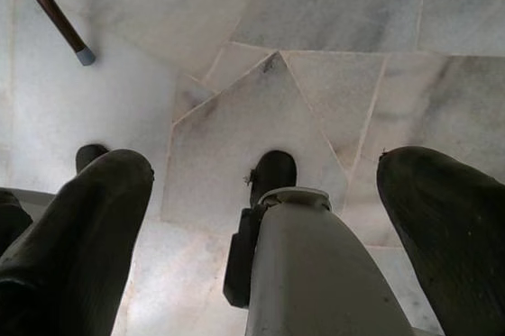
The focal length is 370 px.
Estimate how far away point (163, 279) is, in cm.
65.4
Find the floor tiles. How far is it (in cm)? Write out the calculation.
Position in the image: (293, 96)
Opposite edges: (162, 211), (318, 125)
Span in the image = √((318 − 162)² + (211 − 125)²) = 178 px
Physical span ≈ 29.7 cm
Distance = focal length × physical span / span in the image = 370 × 29.7 / 178 = 61.7 cm
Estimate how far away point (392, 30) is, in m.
0.561
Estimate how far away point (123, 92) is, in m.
0.595
